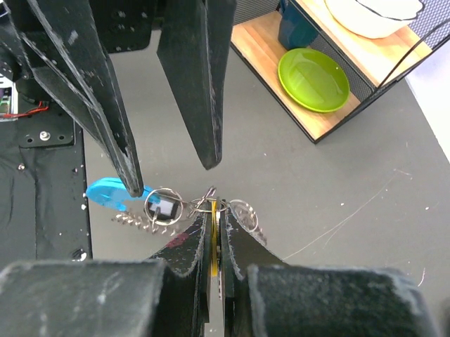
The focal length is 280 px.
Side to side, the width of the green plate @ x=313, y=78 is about 14.9 cm.
